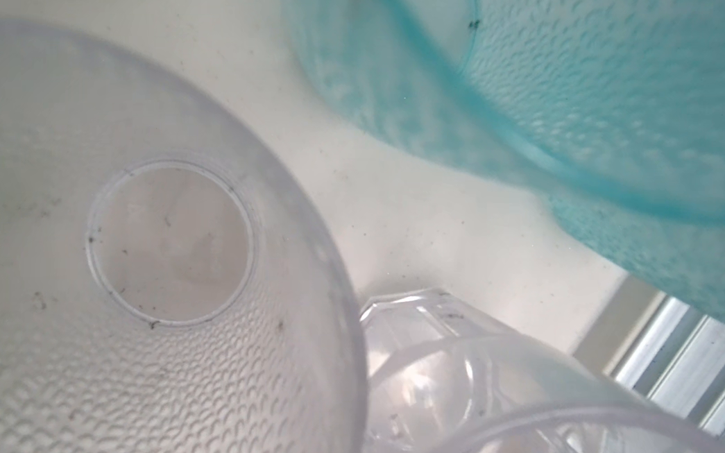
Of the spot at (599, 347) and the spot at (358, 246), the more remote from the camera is the spot at (599, 347).
